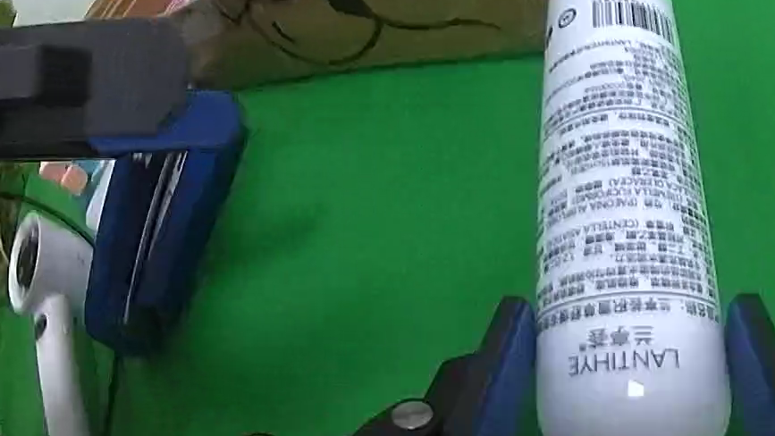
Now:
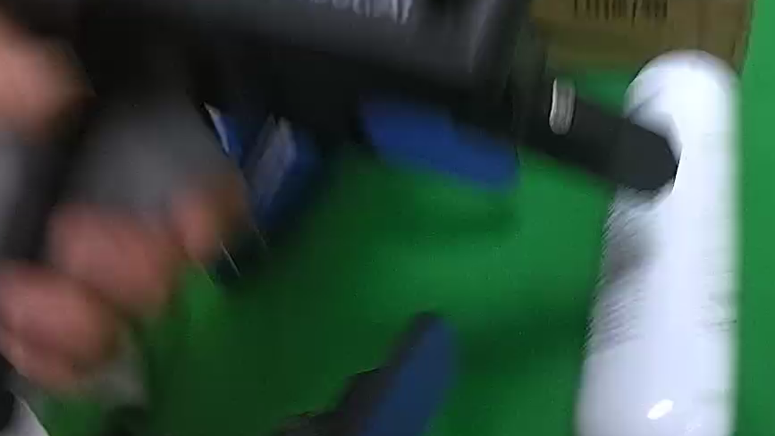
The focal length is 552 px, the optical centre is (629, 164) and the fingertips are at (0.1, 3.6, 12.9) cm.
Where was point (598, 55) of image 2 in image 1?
[453, 41]
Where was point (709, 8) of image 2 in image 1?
out of view
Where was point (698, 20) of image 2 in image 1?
out of view
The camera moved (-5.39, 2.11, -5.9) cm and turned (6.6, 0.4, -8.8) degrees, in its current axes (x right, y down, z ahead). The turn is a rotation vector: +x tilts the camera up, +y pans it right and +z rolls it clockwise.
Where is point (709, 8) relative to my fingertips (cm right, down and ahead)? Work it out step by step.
Same point in image 1: out of view, so can't triangulate
Estimated depth ≈ 23.7 cm
Right of the camera ≈ 3.6 cm
Down from the camera ≈ -7.0 cm
From the fingertips = (right, down, depth) − fingertips = (3.6, -7.0, 23.7) − (0.1, 3.6, 12.9) = (3.5, -10.6, 10.8) cm
Would the fingertips close on that exact spot? no
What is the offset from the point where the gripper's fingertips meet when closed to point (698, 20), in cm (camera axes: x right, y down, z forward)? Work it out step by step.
Same point in image 1: out of view, so can't triangulate
Estimated depth ≈ 24.2 cm
Right of the camera ≈ 3.1 cm
Down from the camera ≈ -6.5 cm
From the fingertips = (right, down, depth) − fingertips = (3.1, -6.5, 24.2) − (0.1, 3.6, 12.9) = (3.0, -10.1, 11.3) cm
Would the fingertips close on that exact spot? no
